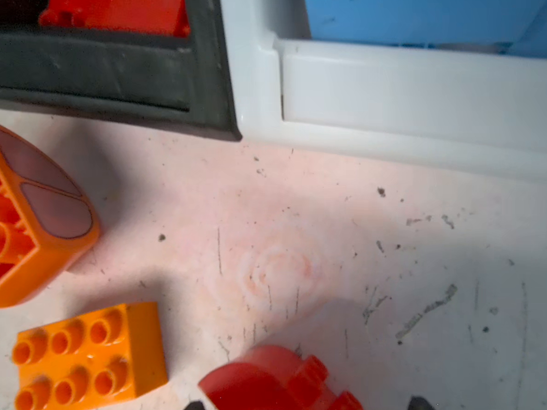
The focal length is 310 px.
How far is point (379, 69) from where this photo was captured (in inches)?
3.43

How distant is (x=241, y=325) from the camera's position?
12.4 cm

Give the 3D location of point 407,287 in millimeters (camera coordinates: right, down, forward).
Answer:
(51, 29, 112)

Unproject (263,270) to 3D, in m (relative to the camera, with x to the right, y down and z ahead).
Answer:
(-0.004, 0.026, 0.128)

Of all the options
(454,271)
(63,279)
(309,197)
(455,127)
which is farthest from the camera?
(63,279)

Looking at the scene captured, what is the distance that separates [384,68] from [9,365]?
0.635 feet

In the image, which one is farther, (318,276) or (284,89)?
(318,276)

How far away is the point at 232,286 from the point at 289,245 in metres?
0.029

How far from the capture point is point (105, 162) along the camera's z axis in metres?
0.161

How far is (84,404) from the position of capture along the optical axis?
0.372ft

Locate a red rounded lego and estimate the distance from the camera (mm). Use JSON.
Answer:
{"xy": [284, 408], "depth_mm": 83}

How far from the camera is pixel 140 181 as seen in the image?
15.3 centimetres

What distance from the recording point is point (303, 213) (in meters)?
0.129

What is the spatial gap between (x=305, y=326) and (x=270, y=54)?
89 millimetres

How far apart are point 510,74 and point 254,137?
0.074m

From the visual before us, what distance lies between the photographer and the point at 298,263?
125mm

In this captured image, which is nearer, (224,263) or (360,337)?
(360,337)

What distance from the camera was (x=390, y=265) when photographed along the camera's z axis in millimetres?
115
